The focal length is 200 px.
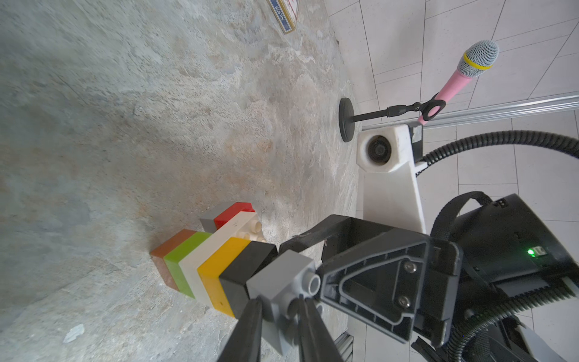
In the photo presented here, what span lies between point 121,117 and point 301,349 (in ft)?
0.525

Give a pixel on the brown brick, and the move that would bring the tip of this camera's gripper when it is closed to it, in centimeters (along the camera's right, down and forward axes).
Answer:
[171, 248], offset (-7.8, -1.2, 4.8)

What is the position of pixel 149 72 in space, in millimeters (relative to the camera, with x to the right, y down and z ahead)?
(-94, -79, 146)

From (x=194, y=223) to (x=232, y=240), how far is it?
0.061m

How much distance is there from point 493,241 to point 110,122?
0.294m

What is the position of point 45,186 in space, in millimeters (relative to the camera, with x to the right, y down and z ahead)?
(-122, -2, 104)

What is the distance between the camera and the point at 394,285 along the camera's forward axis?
0.420 feet

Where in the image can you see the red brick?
(232, 211)

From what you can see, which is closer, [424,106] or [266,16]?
[266,16]

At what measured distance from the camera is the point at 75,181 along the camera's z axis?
0.373 ft

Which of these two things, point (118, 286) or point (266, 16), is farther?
point (266, 16)

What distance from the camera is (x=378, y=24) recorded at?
0.473m

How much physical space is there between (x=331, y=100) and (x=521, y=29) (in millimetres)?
417

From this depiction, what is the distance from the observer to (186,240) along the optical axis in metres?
0.147

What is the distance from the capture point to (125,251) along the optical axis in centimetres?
13.4

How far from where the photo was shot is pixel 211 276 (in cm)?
11.1

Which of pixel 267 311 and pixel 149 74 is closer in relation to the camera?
pixel 267 311

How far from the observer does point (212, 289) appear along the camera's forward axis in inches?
4.54

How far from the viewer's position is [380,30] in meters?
0.483
